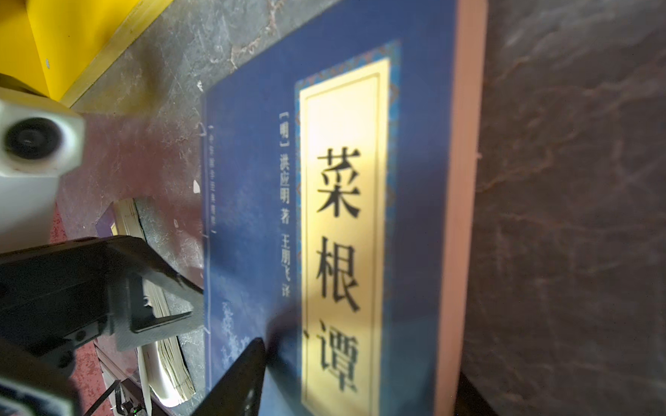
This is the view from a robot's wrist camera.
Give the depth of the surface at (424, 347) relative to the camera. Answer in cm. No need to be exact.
about 6 cm
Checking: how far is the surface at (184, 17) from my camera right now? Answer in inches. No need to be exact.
about 6 in
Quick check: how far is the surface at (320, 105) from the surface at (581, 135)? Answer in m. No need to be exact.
about 0.06 m
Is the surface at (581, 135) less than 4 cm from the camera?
no
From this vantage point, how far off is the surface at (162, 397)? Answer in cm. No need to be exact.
about 25 cm
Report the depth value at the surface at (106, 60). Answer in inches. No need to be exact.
about 8 in
